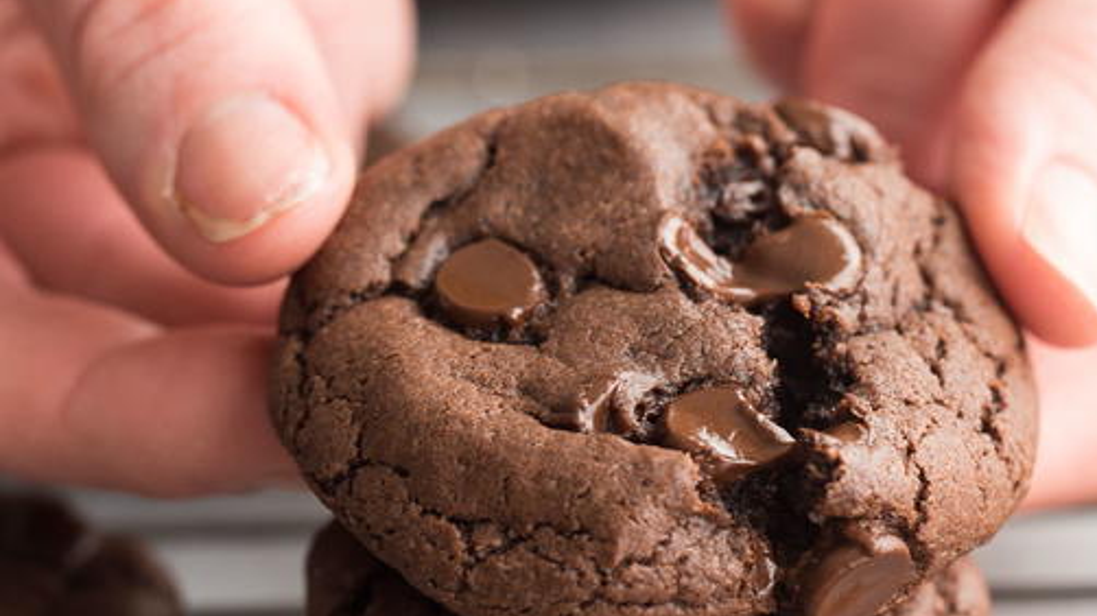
point-to-point distance the melted chocolate chip seen at [768, 258]–the double chocolate cookie seen at [654, 368] - 1.6 cm
the melted chocolate chip seen at [768, 258] real-world length - 1.6 cm
